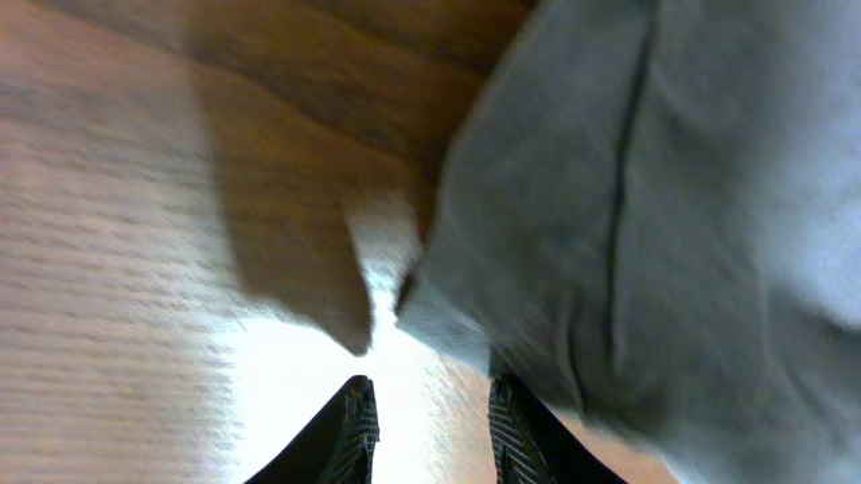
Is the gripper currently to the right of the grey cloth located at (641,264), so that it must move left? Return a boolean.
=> False
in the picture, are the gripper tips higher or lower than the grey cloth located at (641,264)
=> Lower
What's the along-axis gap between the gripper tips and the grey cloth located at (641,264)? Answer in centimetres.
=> 1.9 centimetres
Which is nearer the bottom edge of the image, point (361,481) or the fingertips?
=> Point (361,481)
